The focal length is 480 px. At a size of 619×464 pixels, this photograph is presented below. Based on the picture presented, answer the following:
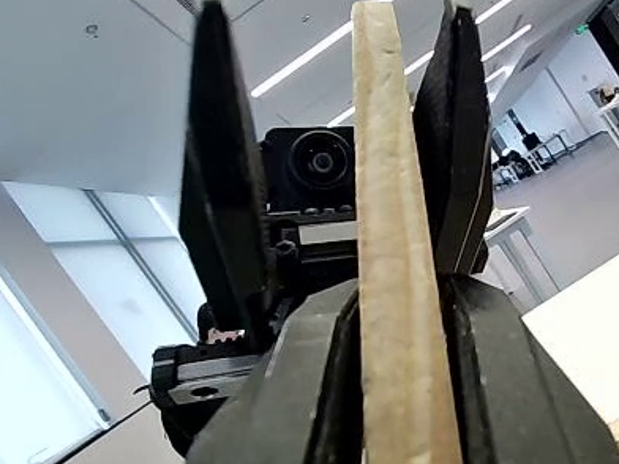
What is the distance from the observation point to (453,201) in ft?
0.316

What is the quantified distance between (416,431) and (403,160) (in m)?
0.047

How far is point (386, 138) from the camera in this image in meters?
0.087

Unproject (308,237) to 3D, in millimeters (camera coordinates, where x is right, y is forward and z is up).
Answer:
(0, 172, -2)

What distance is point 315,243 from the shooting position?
17.2 cm

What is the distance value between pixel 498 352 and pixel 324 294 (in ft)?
0.106

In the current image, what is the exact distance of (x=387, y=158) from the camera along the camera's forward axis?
85 millimetres

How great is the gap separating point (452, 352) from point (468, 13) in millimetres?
65

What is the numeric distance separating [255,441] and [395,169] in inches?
1.95

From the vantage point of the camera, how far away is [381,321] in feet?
0.214

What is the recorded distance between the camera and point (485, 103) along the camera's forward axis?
94mm

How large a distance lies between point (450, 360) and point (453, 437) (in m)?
0.013

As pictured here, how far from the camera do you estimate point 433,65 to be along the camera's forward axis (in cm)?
10.1

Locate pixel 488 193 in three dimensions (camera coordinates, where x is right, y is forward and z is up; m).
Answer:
(0.038, 0.098, 0.008)

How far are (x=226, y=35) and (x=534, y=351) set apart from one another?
0.072 meters

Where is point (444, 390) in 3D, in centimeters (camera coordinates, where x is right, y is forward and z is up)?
(1.7, 5.9, -2.1)

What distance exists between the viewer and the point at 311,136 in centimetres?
18.5

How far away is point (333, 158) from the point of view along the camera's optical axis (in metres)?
0.186
